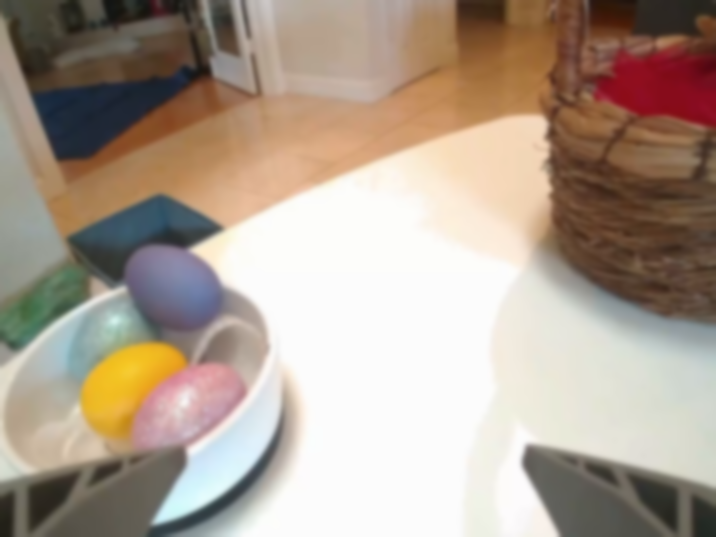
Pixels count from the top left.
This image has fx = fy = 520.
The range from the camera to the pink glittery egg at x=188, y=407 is 21.6cm.
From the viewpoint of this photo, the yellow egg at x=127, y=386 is 23.2cm away.
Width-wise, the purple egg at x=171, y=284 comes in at 5.3cm.
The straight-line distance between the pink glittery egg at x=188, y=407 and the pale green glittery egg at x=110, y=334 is 7.5cm.
